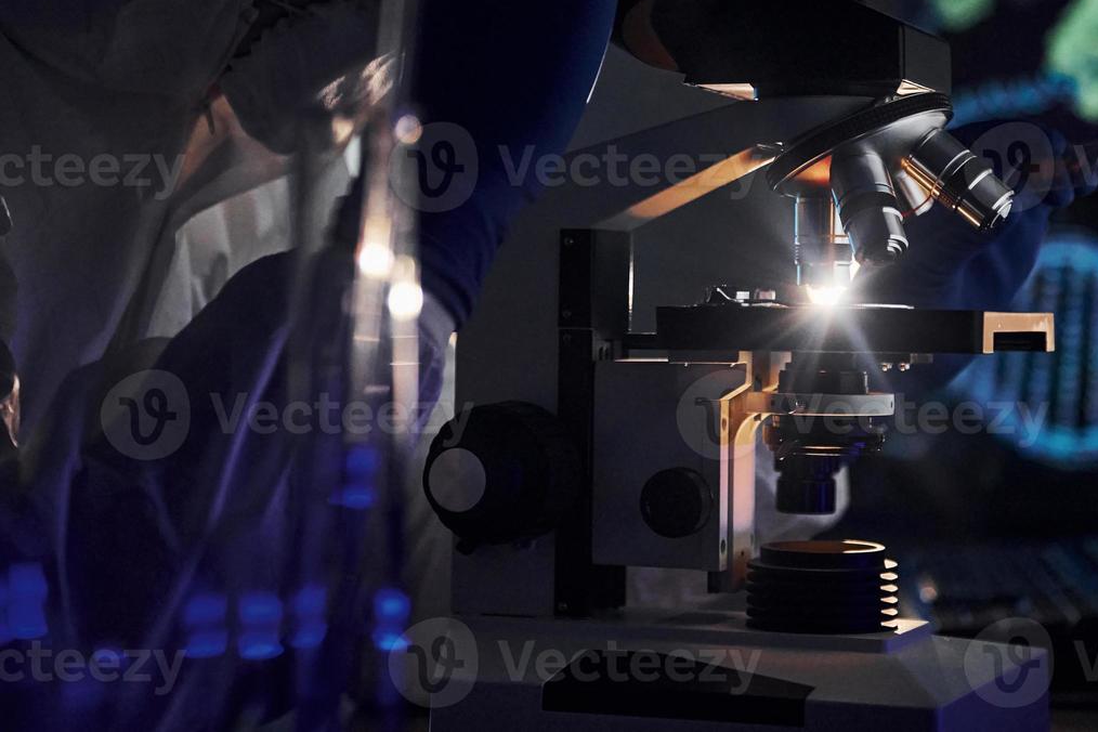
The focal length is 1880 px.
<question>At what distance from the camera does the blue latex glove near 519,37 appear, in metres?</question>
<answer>0.708 metres</answer>
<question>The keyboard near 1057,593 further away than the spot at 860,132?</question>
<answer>Yes</answer>
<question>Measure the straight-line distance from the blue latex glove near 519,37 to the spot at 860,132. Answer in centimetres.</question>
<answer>14.0 centimetres</answer>
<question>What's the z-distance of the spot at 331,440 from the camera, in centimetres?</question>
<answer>64.9 centimetres</answer>
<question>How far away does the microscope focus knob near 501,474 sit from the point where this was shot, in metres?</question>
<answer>0.634 metres</answer>
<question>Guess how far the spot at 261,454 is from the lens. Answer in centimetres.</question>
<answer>63.9 centimetres</answer>
